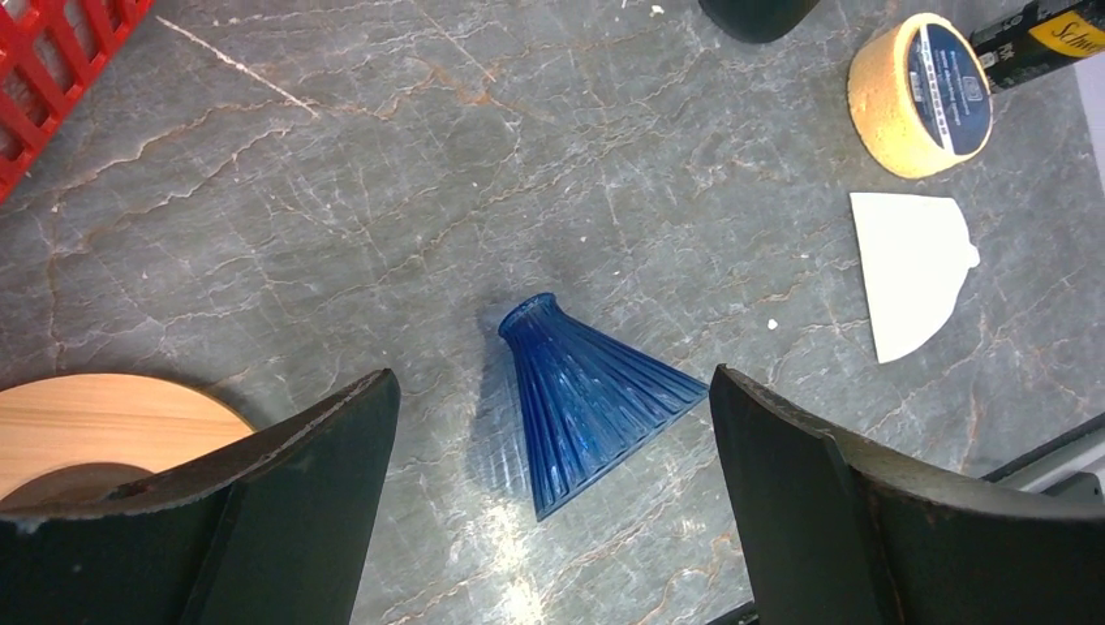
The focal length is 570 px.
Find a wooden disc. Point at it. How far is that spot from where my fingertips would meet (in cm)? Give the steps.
Where the fingertips would meet: at (554, 384), depth ~ 14.9 cm
Wooden disc: at (94, 419), depth ~ 18.5 cm
Forward = object depth - fingertip depth = 18.5 - 14.9 = 3.6 cm
Right of the fingertips ~ -15.3 cm
Down from the fingertips ~ 1.7 cm
Straight-line distance = sqrt(forward**2 + right**2 + down**2) = sqrt(3.6**2 + (-15.3)**2 + 1.7**2) = 15.8 cm
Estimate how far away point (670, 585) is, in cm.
29.8
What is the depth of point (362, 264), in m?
0.250
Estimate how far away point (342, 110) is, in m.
0.254
